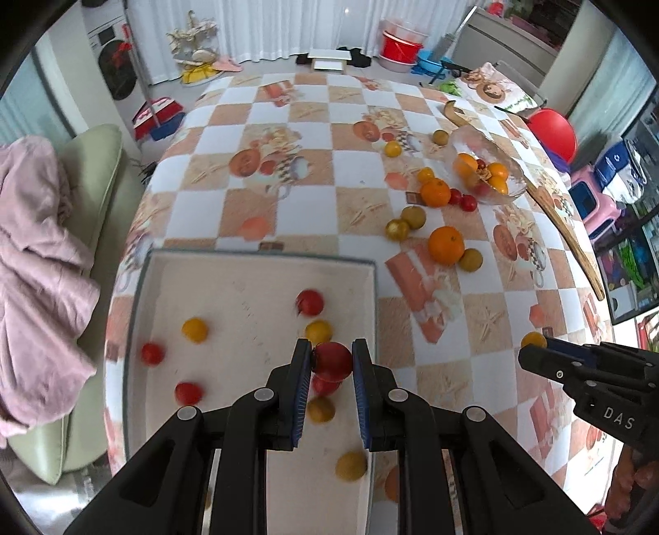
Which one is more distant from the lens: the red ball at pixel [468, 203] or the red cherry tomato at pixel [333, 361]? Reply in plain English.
The red ball is the farther one.
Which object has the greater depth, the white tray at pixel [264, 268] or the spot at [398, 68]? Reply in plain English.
Farther: the spot at [398, 68]
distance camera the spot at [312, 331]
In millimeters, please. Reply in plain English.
Roughly 195mm.
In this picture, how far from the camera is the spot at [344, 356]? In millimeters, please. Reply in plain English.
Looks like 112mm.
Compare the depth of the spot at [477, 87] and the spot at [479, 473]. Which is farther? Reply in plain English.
The spot at [477, 87] is more distant.
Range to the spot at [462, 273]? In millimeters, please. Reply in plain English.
The camera is 249mm from the spot at [462, 273].
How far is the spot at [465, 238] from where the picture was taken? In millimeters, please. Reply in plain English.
The camera is 267mm from the spot at [465, 238].
